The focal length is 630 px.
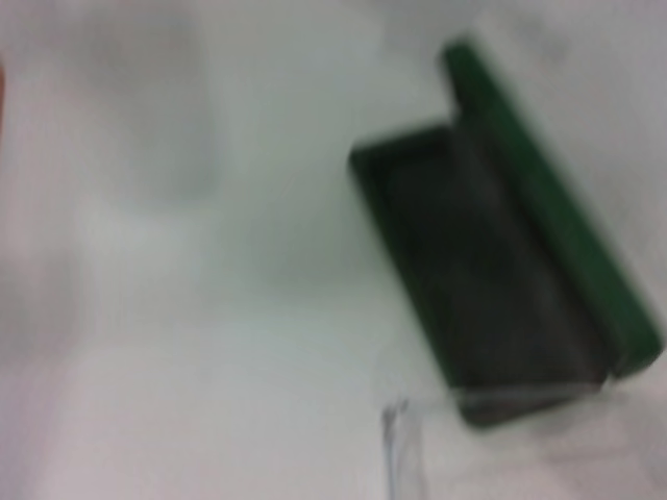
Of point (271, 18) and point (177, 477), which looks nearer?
point (177, 477)

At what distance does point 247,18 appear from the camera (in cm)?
43.9

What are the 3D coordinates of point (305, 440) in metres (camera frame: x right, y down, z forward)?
(-0.016, 0.090, 0.301)

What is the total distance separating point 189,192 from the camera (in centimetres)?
37.1

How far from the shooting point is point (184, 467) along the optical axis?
0.296 m

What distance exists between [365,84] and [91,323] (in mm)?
222

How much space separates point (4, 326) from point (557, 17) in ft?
1.307

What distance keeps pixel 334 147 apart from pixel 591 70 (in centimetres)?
18.0

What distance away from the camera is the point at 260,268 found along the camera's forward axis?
34.6cm

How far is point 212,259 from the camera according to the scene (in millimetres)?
349

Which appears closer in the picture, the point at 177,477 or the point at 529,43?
the point at 177,477

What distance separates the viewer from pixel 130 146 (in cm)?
38.7

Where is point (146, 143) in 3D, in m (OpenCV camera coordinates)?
(-0.119, -0.067, 0.388)

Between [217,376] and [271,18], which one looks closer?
[217,376]

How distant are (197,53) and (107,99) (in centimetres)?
6.6

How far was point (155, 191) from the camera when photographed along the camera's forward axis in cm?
37.1

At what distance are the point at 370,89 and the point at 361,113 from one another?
0.071 feet

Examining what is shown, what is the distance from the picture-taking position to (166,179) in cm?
37.5

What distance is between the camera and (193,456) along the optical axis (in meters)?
0.298

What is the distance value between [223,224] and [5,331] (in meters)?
0.123

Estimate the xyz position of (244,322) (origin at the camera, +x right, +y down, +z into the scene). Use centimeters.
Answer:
(-5.0, 3.7, 33.1)
